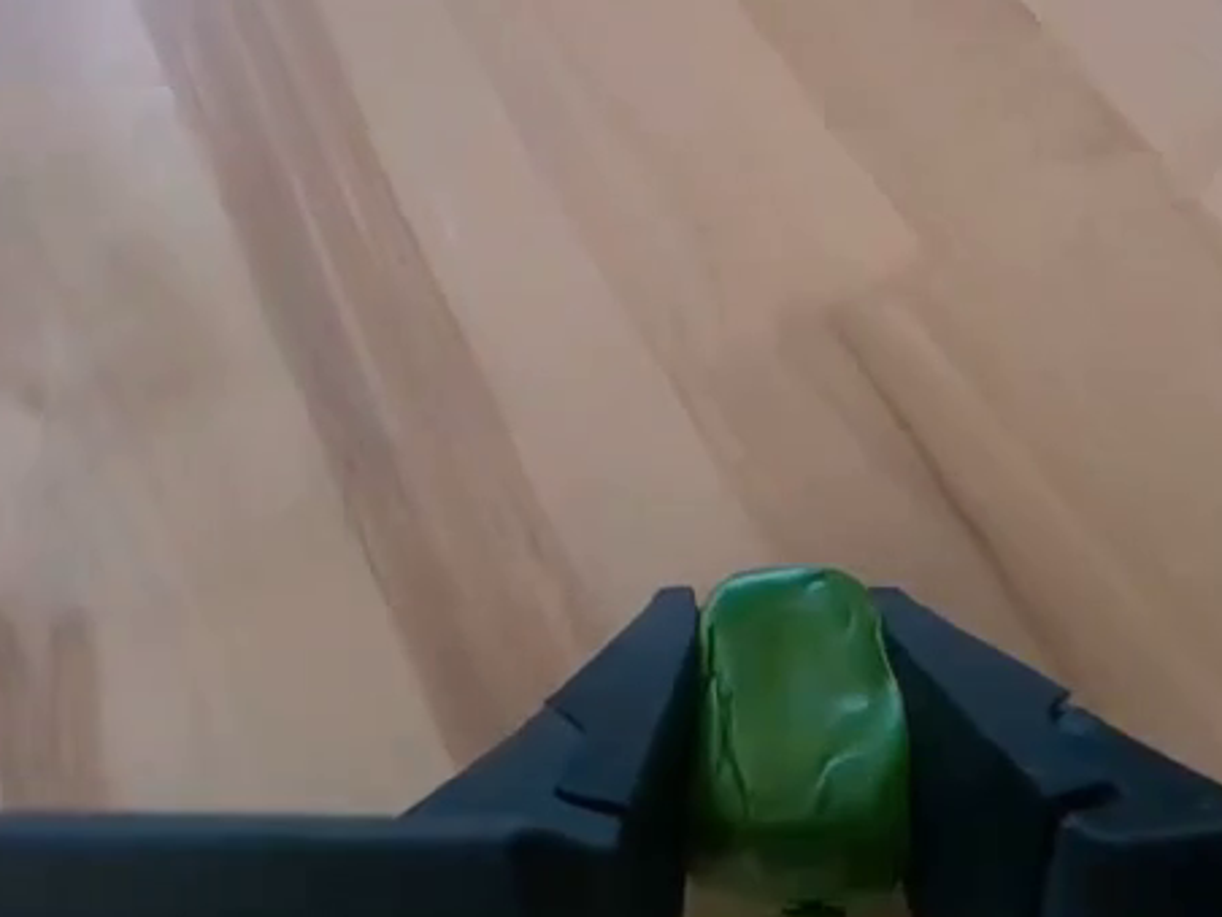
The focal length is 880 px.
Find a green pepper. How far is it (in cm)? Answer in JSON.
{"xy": [798, 788], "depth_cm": 8.3}
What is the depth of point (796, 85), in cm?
13.9
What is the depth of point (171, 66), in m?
0.14
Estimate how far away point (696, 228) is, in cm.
12.8
